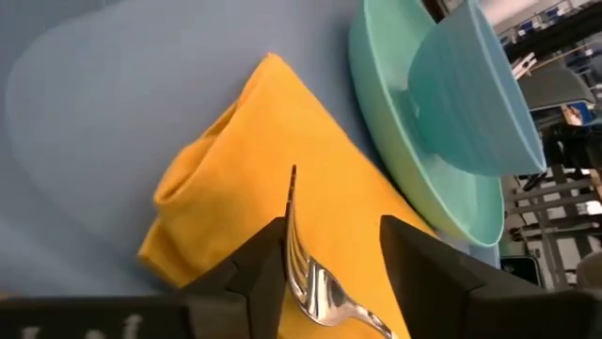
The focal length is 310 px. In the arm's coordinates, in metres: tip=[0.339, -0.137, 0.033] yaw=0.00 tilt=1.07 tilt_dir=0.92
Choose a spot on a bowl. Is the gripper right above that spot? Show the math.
Bowl: at (470, 99)
Where the gripper would land: (296, 233)
Offset right in the picture ≈ 0.105 m
Offset up in the picture ≈ 0.097 m
Picture right, in the arm's axes = (cos(yaw), sin(yaw)) = (cos(0.00), sin(0.00)) = (1.000, 0.000)
Picture up, in the arm's axes = (-sin(yaw), cos(yaw)) = (0.000, 1.000)
Move = offset right × picture right + offset up × picture up = 0.105 × (1.000, 0.000) + 0.097 × (0.000, 1.000) = (0.105, 0.097) m
Target = tip + move = (0.339, -0.137) + (0.105, 0.097) = (0.444, -0.040) m
Length of the move = √(0.105² + 0.097²) = 0.143 m
Lined up (within 0.02 m)? 0.143 ≥ 0.02, so no
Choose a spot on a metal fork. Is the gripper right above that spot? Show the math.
Metal fork: at (306, 273)
Where the gripper would land: (296, 233)
Offset right in the picture ≈ -0.003 m
Offset up in the picture ≈ -0.015 m
Picture right, in the arm's axes = (cos(yaw), sin(yaw)) = (cos(0.00), sin(0.00)) = (1.000, 0.000)
Picture up, in the arm's axes = (-sin(yaw), cos(yaw)) = (0.000, 1.000)
Move = offset right × picture right + offset up × picture up = -0.003 × (1.000, 0.000) + (-0.015) × (0.000, 1.000) = (-0.003, -0.015) m
Target = tip + move = (0.339, -0.137) + (-0.003, -0.015) = (0.336, -0.152) m
Length of the move = √((-0.003)² + (-0.015)²) = 0.015 m
Lined up (within 0.02 m)? 0.015 < 0.02, so yes
